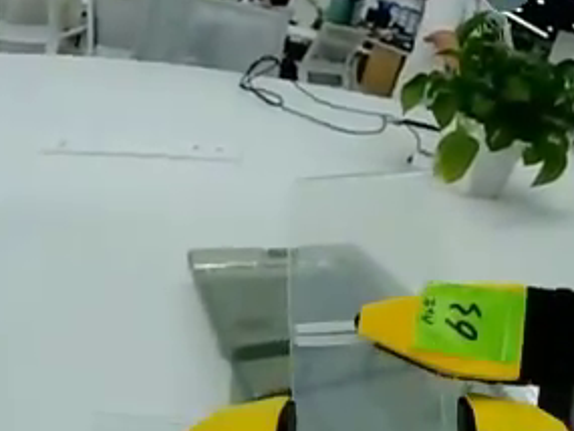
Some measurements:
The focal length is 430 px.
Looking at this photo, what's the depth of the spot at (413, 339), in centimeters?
10.8 cm
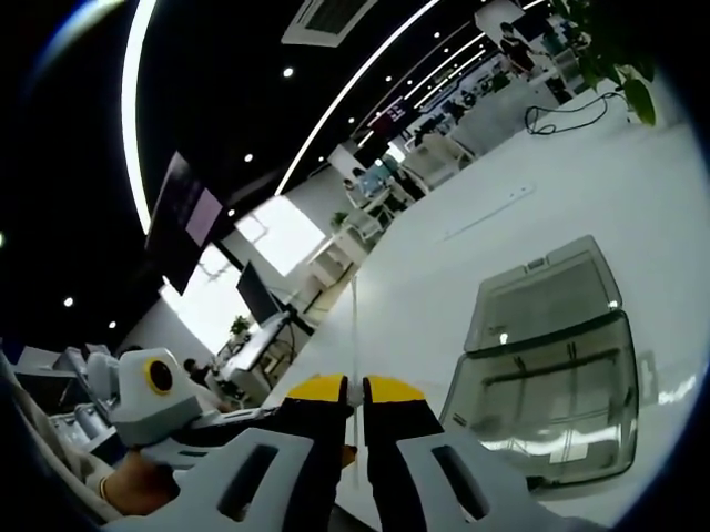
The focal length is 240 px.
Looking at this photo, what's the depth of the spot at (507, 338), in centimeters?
18.2 cm
